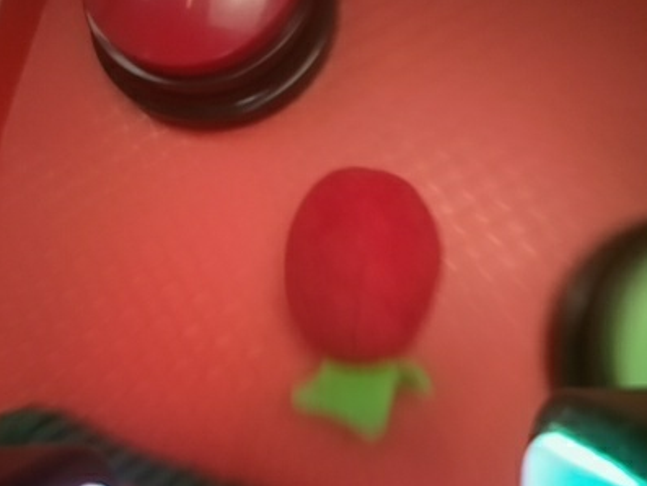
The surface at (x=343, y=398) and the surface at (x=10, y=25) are 180 mm apart.
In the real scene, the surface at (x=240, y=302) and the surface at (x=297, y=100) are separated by 72 mm, point to point.
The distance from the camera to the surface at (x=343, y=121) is 188 mm.
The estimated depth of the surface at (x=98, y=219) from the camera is 189 mm.
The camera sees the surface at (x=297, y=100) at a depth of 190 mm.
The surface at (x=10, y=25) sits 198 mm from the camera.
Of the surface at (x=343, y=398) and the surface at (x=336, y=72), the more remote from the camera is the surface at (x=336, y=72).
